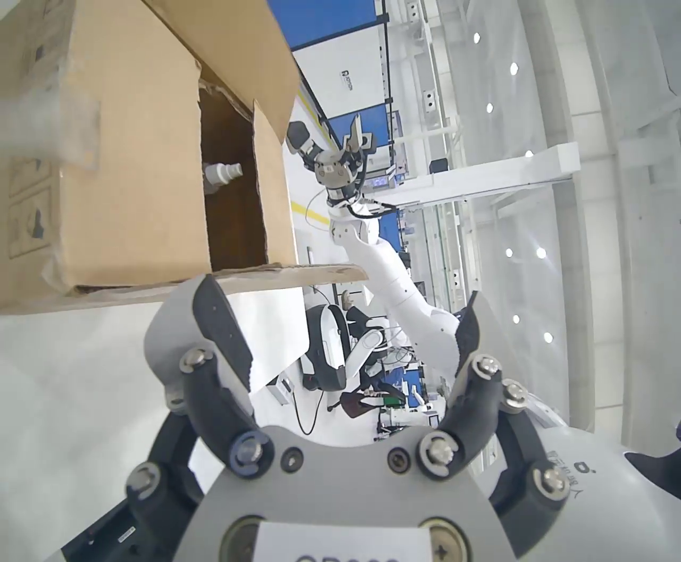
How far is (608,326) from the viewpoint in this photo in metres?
5.185

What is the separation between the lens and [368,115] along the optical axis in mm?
3773

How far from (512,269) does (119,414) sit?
29.683 feet

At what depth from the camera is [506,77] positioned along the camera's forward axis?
263.28 inches

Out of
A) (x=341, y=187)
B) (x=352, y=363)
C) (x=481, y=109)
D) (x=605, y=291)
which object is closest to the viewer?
(x=341, y=187)

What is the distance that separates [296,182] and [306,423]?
2.310 meters

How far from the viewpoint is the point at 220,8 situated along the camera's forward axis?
255mm

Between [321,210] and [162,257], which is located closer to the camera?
[162,257]

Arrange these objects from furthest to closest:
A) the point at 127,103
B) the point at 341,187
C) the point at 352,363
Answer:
the point at 352,363
the point at 341,187
the point at 127,103

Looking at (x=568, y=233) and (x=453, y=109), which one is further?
(x=453, y=109)

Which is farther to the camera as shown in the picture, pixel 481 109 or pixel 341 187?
pixel 481 109

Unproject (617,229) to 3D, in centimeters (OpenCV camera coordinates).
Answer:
(580.3, -111.9, 501.5)

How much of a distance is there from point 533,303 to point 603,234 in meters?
2.416

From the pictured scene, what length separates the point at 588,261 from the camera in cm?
521.5

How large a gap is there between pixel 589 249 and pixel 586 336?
6.683ft

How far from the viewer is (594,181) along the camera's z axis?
5095 mm

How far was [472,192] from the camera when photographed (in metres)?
6.415

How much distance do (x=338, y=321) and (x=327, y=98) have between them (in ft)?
9.751

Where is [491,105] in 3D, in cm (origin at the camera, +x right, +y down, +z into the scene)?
(419.6, -511.0, 705.2)

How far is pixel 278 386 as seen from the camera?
1.582 meters

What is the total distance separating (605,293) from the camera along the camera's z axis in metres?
5.151

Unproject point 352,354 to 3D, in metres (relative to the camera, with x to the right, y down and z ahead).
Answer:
(0.051, 0.596, 2.074)

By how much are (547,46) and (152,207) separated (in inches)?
366.49
